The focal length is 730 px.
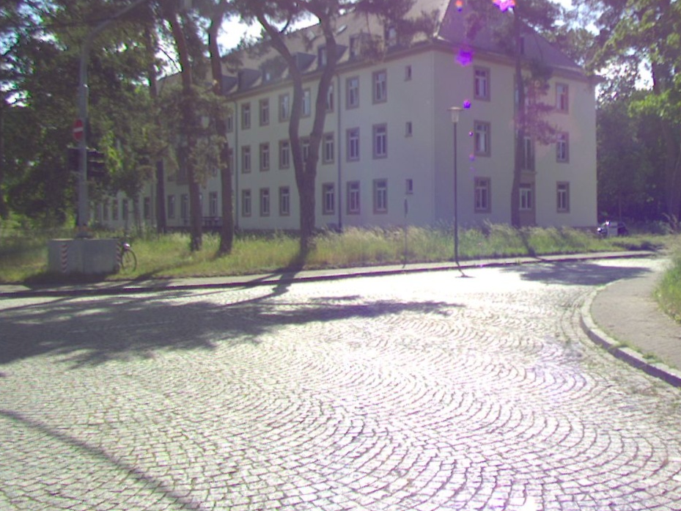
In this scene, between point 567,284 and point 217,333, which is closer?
point 217,333

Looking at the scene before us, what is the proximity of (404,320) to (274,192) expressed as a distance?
155ft

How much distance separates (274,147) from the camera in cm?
5825

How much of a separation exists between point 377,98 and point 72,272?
31.1 m

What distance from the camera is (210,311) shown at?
1381 centimetres

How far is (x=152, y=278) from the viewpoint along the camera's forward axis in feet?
68.6

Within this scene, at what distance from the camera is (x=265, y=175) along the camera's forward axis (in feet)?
195

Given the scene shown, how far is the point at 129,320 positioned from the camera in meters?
12.8

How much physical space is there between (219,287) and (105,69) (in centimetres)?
906

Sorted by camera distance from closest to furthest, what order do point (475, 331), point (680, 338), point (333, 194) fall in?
point (680, 338) < point (475, 331) < point (333, 194)

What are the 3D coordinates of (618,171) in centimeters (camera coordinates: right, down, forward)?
(2980, -865, 7481)

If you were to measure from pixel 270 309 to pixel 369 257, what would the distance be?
11.2 m

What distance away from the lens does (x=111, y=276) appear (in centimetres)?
2113

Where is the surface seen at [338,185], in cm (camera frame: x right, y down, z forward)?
(-3, -473, 5131)

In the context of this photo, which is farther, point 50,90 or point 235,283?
point 50,90

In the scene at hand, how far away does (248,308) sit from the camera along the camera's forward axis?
46.5 ft

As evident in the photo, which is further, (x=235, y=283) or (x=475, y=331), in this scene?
(x=235, y=283)

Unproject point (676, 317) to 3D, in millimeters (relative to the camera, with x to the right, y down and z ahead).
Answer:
(5011, 930, 10360)

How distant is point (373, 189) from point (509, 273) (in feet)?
85.0

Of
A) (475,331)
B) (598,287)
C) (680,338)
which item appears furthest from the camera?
(598,287)

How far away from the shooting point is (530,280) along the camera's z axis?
19.6 meters

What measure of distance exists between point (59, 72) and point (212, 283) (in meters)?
8.19

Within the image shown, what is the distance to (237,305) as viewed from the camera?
49.1 feet
